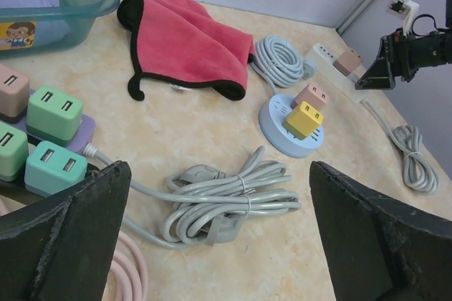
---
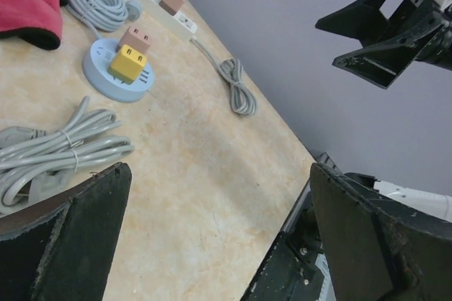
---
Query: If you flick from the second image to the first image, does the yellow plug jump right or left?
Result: right
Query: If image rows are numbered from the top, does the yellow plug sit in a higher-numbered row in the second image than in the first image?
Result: no
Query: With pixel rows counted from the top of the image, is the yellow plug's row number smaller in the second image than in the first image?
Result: yes
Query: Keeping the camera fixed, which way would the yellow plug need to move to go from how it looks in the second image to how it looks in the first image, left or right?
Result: right
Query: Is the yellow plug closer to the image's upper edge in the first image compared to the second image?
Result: no
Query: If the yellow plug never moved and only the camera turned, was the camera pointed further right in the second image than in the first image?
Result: yes
